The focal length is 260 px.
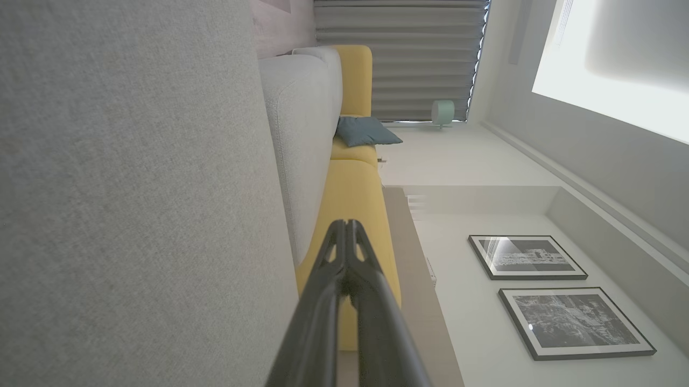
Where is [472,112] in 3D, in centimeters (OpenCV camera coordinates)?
(181.0, -130.8, 366.8)

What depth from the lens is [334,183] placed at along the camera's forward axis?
1.45 metres

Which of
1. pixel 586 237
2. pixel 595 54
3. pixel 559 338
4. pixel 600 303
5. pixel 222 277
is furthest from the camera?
pixel 595 54

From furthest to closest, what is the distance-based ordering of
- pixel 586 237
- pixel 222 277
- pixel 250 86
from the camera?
pixel 586 237 → pixel 250 86 → pixel 222 277

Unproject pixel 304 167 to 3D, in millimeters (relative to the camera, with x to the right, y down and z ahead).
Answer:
(-110, -106, 735)

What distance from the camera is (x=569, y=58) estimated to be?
2220 mm

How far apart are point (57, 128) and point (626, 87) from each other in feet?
9.16

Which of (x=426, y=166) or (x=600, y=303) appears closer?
(x=600, y=303)

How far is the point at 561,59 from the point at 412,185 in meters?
1.88

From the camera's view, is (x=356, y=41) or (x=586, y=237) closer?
(x=586, y=237)

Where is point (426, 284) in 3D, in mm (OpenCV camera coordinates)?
(391, 380, 1248)

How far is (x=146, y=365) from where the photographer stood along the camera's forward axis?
161 mm

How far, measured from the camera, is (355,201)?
1.29m

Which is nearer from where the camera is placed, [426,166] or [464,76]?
[426,166]

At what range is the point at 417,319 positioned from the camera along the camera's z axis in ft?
3.56

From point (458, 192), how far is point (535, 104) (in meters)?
1.58

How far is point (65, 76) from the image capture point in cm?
11.2

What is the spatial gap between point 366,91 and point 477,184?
146.0 cm

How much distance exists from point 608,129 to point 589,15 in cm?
98.8

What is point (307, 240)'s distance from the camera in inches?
34.10

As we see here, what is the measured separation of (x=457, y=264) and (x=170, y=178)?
5.815 feet

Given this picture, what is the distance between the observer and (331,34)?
3.25 m

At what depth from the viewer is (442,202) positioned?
216.0 cm
